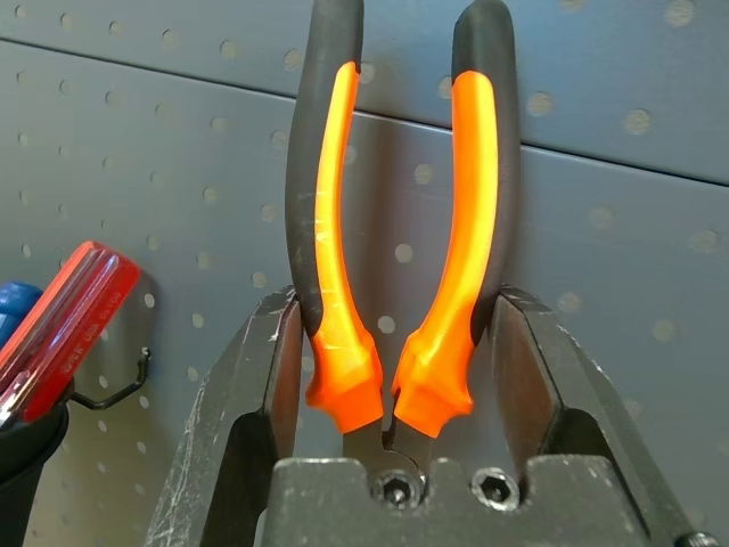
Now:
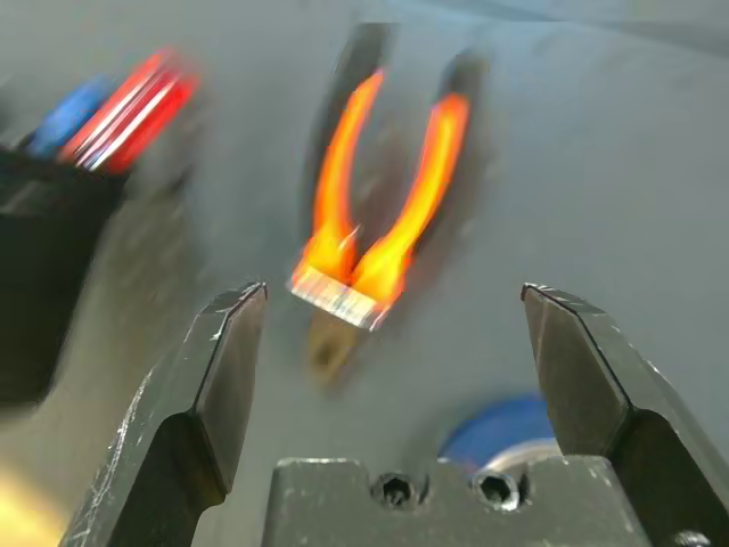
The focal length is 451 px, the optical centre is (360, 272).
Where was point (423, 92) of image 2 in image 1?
[439, 251]
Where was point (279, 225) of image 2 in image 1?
hidden
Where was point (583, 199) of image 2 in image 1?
[689, 400]
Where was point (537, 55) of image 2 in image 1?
[599, 202]
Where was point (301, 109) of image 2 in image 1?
[282, 270]
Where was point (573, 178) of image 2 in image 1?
[670, 370]
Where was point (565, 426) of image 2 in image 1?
on the gripper
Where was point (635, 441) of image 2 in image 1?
on the gripper
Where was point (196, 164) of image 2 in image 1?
[165, 331]
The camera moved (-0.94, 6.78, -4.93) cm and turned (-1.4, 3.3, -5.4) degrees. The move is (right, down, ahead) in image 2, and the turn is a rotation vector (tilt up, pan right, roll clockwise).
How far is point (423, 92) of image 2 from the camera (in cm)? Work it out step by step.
Match in image 1: (439, 251)
Lens distortion: small
With the camera's turn undone = (439, 251) rotated by (1.4, -3.3, 5.4) degrees = (415, 246)
Shift in y = 246 - 92 = 154 px
Pixels from centre = 246 - 272 = -26 px
Depth = (focal length * move down - pixels from centre * move ahead) / shift = (451 * 6.78 - (-26) * (-4.93)) / 154 = (3057.78 - 128.18) / 154 = 2929.6 / 154 = 19.0 cm
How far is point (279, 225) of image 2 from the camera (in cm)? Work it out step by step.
Match in image 1: hidden, so can't triangulate
Depth by eye ≈ 22.3 cm
